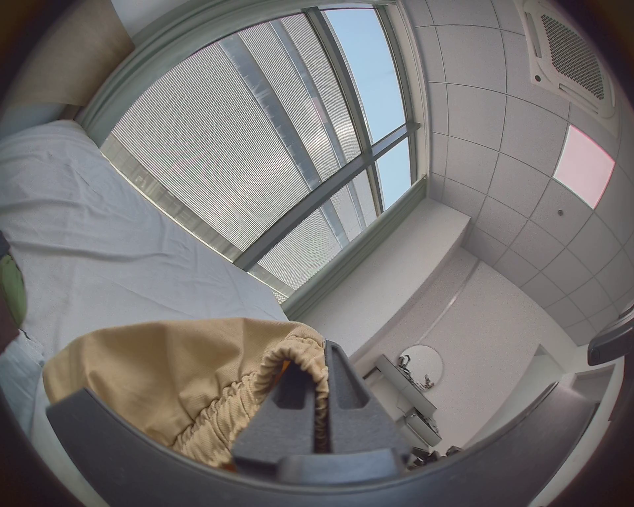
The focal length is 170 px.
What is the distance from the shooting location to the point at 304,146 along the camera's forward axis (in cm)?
123.4

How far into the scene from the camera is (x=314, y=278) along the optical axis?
194.4 cm

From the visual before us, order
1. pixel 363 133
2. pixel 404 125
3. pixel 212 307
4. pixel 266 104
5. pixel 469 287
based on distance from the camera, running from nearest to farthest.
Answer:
pixel 212 307, pixel 266 104, pixel 363 133, pixel 404 125, pixel 469 287

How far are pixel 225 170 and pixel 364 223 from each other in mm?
1649

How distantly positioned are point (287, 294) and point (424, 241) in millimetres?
1929

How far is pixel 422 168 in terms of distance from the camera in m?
2.100

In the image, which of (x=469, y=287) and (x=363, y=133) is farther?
(x=469, y=287)

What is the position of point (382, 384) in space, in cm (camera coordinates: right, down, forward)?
(86.3, 169.1, 180.5)

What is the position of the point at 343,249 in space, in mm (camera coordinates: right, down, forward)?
(318, -63, 1975)

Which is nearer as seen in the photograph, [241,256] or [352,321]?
[241,256]

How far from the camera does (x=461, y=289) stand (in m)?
2.112

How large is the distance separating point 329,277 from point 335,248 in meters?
0.346

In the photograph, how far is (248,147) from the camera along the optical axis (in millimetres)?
1005

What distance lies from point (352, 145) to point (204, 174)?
1323mm

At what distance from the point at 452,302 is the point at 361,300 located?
4.895 feet

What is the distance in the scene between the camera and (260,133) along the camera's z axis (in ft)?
3.255

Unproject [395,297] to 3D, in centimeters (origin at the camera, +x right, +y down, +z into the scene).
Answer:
(92.2, 50.5, 186.1)

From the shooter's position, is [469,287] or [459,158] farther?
[469,287]

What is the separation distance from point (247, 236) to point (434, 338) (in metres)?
2.654

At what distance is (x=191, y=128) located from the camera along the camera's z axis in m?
0.719

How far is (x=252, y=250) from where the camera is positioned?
4.664ft

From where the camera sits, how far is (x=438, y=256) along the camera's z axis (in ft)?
6.264

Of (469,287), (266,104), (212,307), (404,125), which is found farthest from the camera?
(469,287)
